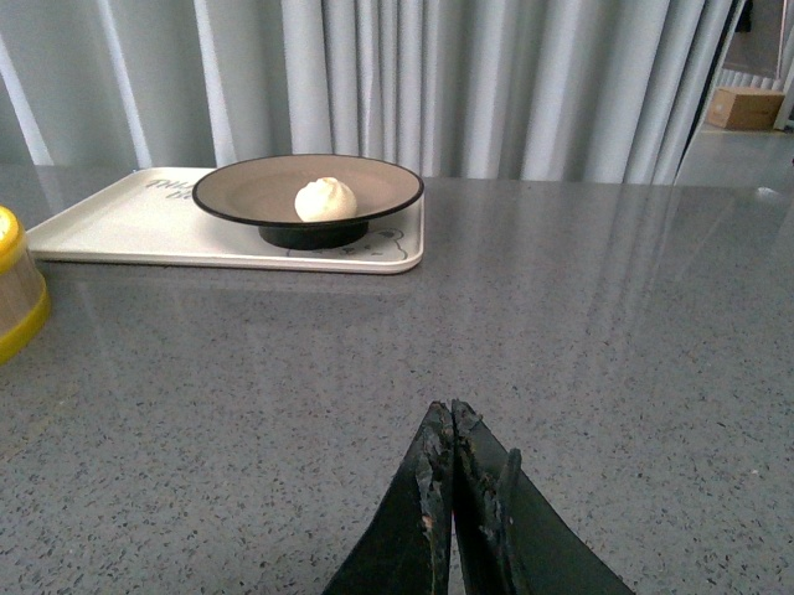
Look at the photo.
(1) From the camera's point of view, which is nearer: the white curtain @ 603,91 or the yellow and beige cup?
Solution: the yellow and beige cup
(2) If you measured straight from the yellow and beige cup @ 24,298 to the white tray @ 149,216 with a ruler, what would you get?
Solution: 22.5 cm
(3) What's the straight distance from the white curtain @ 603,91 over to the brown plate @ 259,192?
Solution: 49.2 cm
